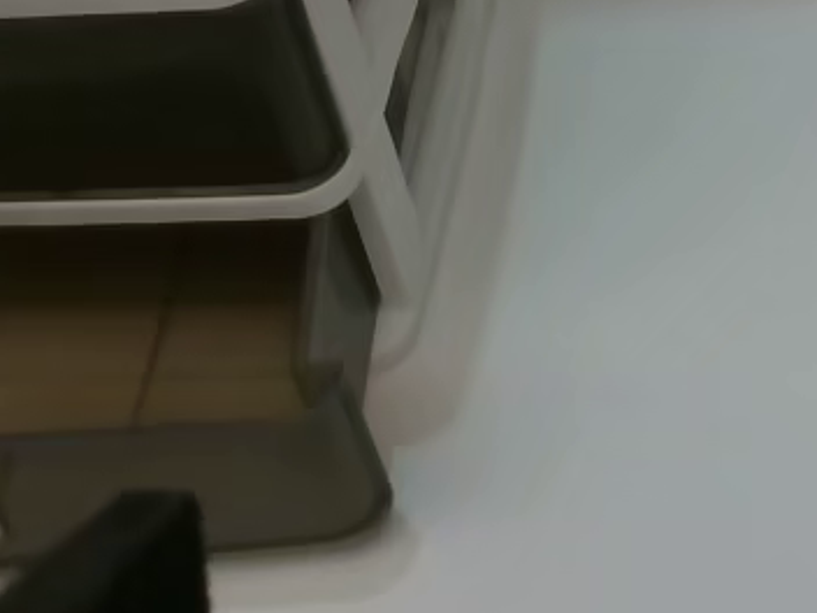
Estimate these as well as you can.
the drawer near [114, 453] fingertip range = 35.2 centimetres
